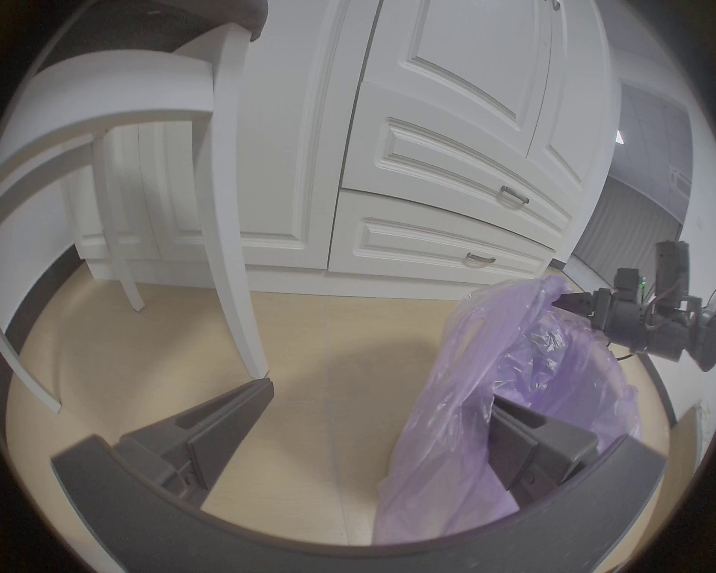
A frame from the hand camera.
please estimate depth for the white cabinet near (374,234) 0.390 metres
